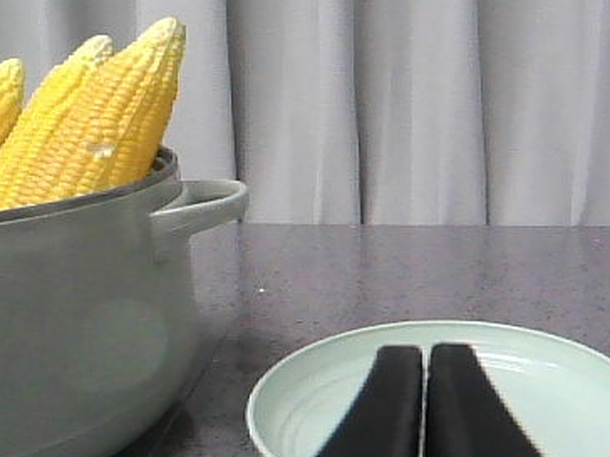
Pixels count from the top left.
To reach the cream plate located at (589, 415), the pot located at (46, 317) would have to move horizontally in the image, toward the right.
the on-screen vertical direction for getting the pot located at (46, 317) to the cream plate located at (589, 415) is down
